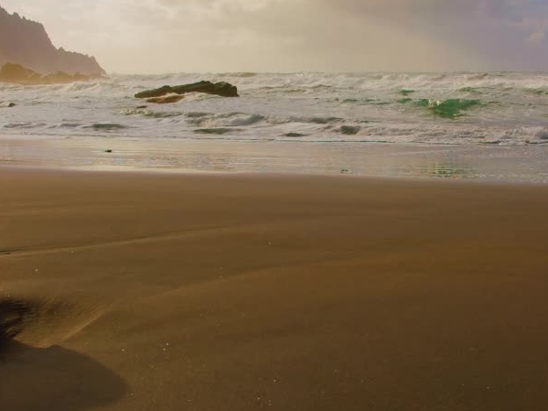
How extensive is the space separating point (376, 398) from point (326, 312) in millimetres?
660

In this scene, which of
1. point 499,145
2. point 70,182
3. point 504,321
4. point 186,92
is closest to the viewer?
point 504,321

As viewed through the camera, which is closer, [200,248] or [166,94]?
[200,248]

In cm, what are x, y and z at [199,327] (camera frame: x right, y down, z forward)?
(-23, 38, 226)

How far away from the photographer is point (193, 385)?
1.82m

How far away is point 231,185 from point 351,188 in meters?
0.96

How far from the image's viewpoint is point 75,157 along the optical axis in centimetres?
846

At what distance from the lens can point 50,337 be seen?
2.31 metres

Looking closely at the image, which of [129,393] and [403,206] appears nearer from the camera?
[129,393]

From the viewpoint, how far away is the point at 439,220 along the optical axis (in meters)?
4.03

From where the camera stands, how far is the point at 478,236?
3531mm

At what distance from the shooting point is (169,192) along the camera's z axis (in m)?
5.22

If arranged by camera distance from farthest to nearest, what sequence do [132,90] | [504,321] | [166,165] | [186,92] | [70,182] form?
[132,90], [186,92], [166,165], [70,182], [504,321]

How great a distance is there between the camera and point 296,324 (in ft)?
7.40

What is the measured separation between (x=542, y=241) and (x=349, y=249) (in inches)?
37.7

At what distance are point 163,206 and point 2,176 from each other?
7.83ft

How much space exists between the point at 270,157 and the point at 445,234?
16.1ft

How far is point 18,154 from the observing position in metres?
8.95

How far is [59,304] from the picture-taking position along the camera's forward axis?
2.60 metres

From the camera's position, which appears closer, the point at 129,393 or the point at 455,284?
the point at 129,393

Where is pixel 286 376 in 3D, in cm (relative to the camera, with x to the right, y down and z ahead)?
(4, 44, 186)

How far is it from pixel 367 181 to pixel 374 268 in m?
3.00

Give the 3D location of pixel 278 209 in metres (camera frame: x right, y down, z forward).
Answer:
(0.03, 0.02, 4.45)
